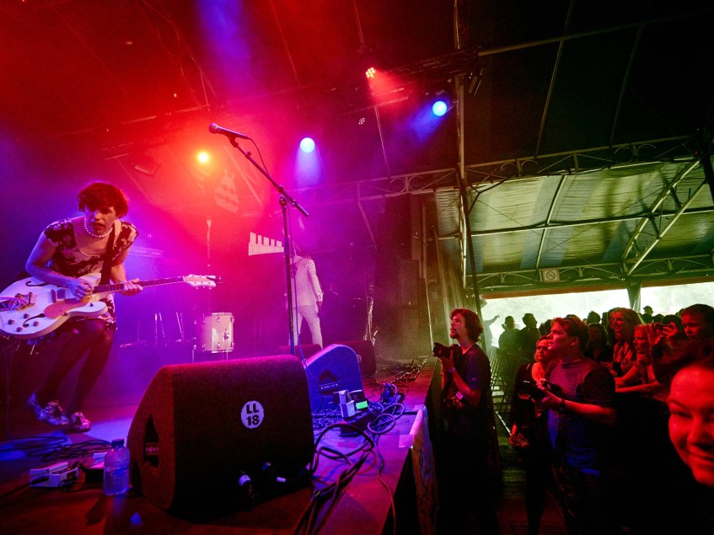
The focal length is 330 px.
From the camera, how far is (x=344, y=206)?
971 cm

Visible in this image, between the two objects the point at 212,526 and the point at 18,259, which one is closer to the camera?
the point at 212,526

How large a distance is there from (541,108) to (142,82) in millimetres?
8942

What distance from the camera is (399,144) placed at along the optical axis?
851 centimetres

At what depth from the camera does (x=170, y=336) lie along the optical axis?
649cm

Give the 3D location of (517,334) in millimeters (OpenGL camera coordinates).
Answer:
(3823, -1612, -7877)

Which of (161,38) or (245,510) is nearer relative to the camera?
(245,510)

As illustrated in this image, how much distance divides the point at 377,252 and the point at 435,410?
4323mm

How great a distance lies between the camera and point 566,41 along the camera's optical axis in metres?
7.15

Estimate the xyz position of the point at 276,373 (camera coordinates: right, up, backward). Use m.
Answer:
(-0.41, -0.54, -1.66)

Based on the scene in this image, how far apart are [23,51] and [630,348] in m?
10.4

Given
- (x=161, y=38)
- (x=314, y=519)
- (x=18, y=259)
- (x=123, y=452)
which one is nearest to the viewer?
(x=314, y=519)

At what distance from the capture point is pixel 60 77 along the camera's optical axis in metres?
6.02

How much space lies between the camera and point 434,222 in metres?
11.3

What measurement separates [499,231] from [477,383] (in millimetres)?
10190

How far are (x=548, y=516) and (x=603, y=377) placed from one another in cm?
254

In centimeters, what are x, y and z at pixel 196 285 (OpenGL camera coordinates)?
(-210, -23, -425)

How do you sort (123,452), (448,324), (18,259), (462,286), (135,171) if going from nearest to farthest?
(123,452), (18,259), (135,171), (448,324), (462,286)

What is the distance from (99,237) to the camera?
11.2 feet

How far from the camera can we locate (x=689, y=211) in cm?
1096

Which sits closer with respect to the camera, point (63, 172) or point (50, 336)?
point (50, 336)

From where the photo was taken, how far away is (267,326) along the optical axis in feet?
24.6

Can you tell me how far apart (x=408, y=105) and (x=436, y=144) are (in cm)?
142
